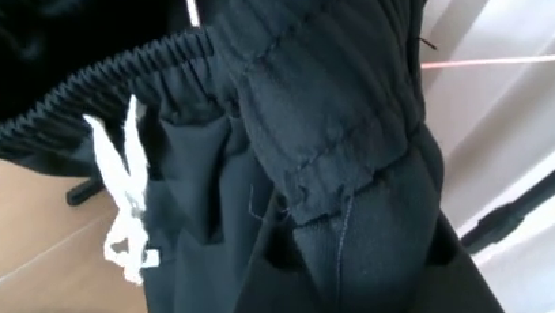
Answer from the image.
What's the spatial distance between pixel (523,109) and pixel (494,127)? Measure in meters. Answer in a sentence.
Answer: I get 0.06 m.
Is it pixel (98,300) or pixel (547,271) that's closer to the camera? Answer in a sentence.
Answer: Pixel (547,271) is the nearer one.
How far off is pixel (491,113) from whoever took this picture? Measure in meters. Answer in a sentence.
Answer: It's 0.69 m away.
how far is pixel (547,271) from pixel (449,138) in real life
Measure in meters. Tell me briefly.
Answer: Estimated: 0.31 m.
how far away is pixel (98,300) from pixel (99,266)
Measure in meters. Answer in a sentence.
Answer: It's about 0.09 m.
At what distance from the camera does pixel (494,127) appear? Measure in meters. Answer in a sentence.
Answer: I'd estimate 0.70 m.
Which one is deeper in the image, pixel (523,109) or pixel (99,266)? Tell me briefly.
Answer: Pixel (99,266).
Depth reading at pixel (449,138)? Measure in meters. Tell me briefly.
Answer: Close to 0.78 m.
